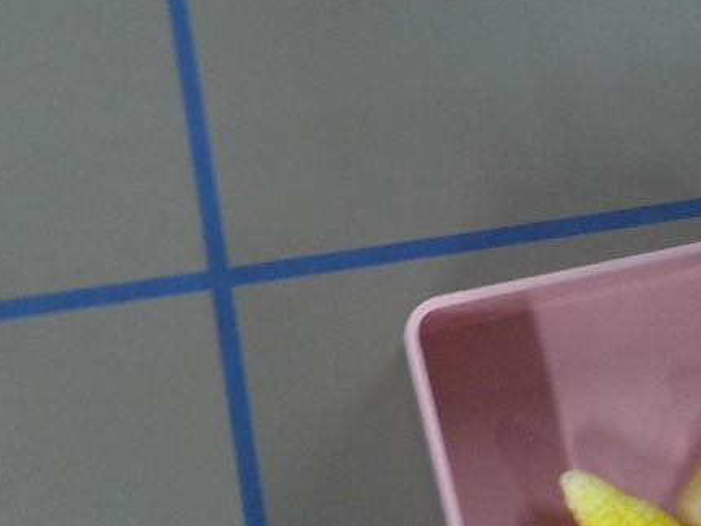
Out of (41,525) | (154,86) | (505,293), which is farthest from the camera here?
(154,86)

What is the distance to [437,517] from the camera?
0.37 metres

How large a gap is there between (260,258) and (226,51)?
111mm

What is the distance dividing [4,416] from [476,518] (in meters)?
0.23

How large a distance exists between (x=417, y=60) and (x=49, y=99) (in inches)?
7.47

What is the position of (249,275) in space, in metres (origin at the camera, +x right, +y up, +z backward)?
(-0.050, -0.006, -0.380)

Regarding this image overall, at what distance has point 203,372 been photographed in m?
0.37

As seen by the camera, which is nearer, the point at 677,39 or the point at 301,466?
the point at 301,466

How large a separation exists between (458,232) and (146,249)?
0.16 metres

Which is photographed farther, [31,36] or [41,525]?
[31,36]

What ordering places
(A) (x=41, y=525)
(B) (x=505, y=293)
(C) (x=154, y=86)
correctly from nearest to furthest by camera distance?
(B) (x=505, y=293)
(A) (x=41, y=525)
(C) (x=154, y=86)

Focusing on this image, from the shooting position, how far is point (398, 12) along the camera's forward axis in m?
0.40

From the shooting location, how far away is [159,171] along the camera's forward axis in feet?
1.26

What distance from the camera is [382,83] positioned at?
1.294 ft

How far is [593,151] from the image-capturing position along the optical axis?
393 millimetres

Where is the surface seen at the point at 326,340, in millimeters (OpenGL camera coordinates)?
(-11, -38, -377)

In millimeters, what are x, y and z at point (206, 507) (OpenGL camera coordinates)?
(-67, -115, -365)

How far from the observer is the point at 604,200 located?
15.36 inches

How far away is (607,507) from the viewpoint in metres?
0.33

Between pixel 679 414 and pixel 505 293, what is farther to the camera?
pixel 679 414

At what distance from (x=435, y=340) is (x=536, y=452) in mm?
73

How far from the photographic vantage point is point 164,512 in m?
0.36

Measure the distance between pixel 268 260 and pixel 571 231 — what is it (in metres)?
0.16
